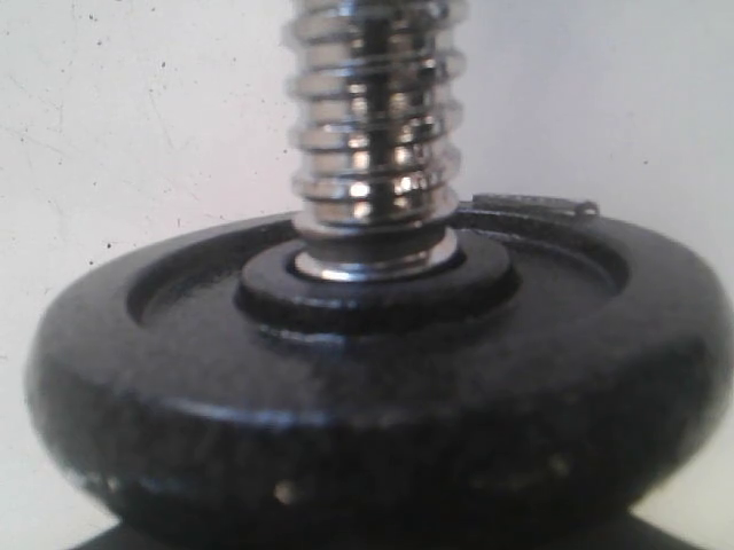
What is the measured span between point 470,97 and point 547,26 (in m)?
0.027

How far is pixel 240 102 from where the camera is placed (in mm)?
177

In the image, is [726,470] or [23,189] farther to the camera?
[23,189]

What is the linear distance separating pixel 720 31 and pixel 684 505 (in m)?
0.123

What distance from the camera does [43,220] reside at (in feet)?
0.658

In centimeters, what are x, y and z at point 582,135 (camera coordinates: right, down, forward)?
(5.8, -3.0, 15.1)

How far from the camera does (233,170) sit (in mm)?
179

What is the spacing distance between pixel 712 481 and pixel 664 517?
16mm

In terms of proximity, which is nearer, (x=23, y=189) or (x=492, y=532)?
(x=492, y=532)

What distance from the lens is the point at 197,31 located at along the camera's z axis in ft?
0.589

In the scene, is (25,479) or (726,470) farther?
(25,479)

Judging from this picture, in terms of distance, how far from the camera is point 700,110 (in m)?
0.144

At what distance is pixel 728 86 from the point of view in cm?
14.2

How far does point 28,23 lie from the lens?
19.5 cm

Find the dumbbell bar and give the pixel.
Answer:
[373, 127]

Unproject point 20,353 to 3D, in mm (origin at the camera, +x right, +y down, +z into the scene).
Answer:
(-125, 38, 207)

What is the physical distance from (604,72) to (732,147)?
0.036 m

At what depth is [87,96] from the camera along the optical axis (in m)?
0.192
